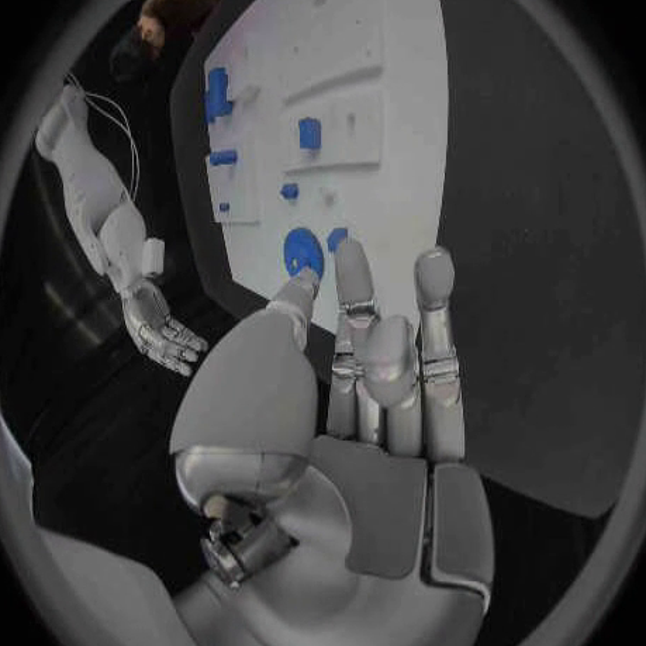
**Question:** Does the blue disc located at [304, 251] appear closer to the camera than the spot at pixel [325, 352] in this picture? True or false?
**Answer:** True.

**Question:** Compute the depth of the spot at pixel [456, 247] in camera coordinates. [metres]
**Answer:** 0.129

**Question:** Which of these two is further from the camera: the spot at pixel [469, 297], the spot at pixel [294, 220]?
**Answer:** spot at pixel [294, 220]

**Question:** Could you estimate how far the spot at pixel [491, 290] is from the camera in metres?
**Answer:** 0.121

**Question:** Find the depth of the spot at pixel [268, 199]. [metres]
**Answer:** 0.228

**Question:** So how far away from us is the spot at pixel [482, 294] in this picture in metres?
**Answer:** 0.129

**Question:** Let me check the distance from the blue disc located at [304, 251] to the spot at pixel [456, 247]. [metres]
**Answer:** 0.149

